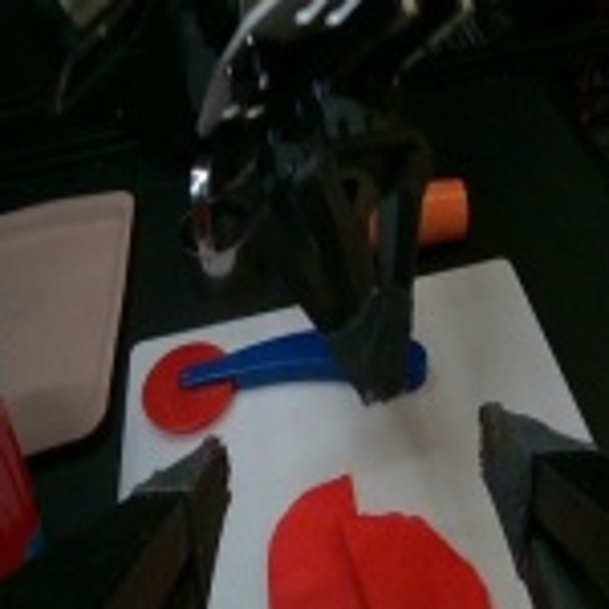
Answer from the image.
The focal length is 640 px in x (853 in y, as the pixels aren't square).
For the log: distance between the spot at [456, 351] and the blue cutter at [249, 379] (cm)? A string stretched from the spot at [456, 351] to the blue cutter at [249, 379] would measure 13.5 cm.
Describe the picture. A dark robot gripper holds a blue-handled tool with a red wheel over a white board, with a flat red piece in front that has a cut in it.
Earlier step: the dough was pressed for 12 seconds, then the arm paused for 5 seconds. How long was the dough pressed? 12 seconds
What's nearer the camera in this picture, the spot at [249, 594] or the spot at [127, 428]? Of the spot at [249, 594] and the spot at [127, 428], nearest the camera position is the spot at [249, 594].
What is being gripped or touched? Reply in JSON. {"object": "blue handle of a tool with a red wheel", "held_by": "the other robot gripper in view", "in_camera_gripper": null}
